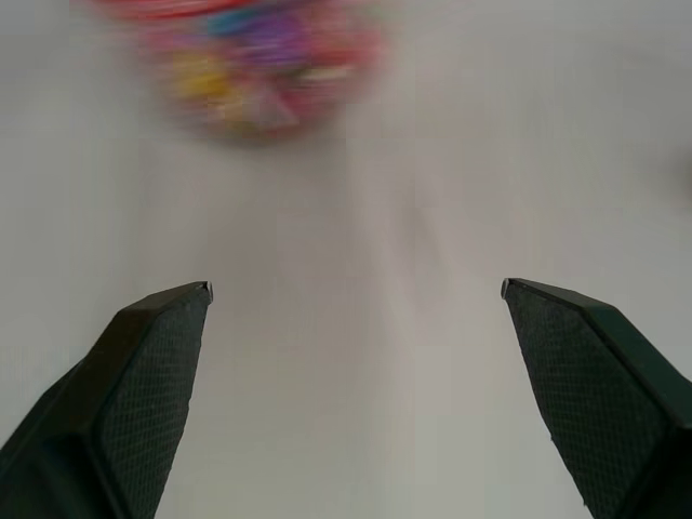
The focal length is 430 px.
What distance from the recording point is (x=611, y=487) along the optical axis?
0.213 ft

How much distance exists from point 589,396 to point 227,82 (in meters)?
0.173

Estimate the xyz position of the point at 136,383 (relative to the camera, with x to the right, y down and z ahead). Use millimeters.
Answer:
(-31, 19, 65)

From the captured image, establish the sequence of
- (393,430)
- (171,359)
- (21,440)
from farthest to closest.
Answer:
(393,430)
(171,359)
(21,440)

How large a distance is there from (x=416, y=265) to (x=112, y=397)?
5.72 inches

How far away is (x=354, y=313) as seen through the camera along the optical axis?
182 millimetres

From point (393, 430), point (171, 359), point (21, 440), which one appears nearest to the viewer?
point (21, 440)

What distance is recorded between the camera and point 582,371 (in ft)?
0.236

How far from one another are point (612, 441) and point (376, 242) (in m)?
0.138

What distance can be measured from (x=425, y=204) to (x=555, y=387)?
5.09 inches

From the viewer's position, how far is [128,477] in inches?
2.45

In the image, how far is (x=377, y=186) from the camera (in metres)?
0.208

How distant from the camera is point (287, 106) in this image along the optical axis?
19.1cm

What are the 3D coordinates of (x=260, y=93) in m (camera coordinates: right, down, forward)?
(-0.034, -0.071, 0.183)

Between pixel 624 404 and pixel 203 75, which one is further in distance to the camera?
pixel 203 75

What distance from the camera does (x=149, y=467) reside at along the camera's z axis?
0.224ft

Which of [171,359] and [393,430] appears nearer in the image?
[171,359]

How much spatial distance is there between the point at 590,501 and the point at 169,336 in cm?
7.7

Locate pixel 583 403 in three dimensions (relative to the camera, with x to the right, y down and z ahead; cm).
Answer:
(4.1, 2.5, 7.2)

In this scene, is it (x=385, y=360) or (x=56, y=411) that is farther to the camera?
(x=385, y=360)

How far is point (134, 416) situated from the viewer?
64 millimetres

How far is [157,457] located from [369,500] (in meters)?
0.092

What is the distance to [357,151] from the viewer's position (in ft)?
0.714
